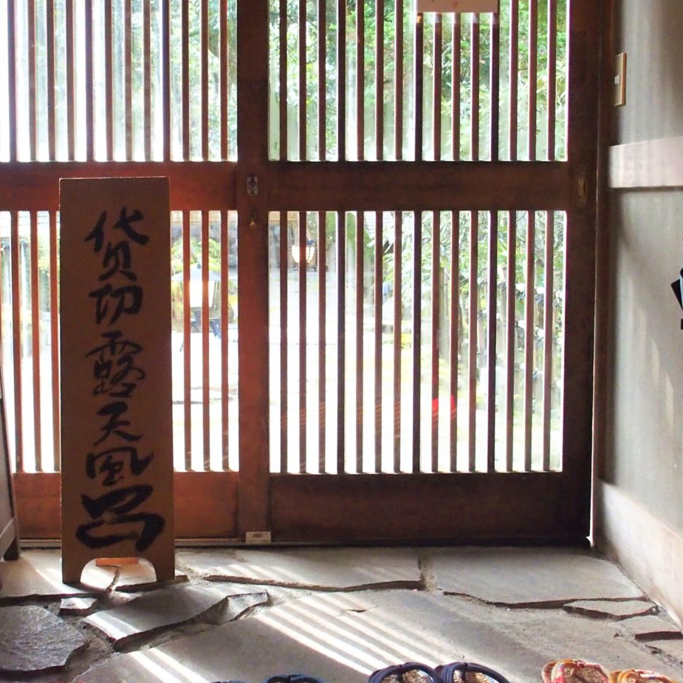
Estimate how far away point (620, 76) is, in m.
3.291
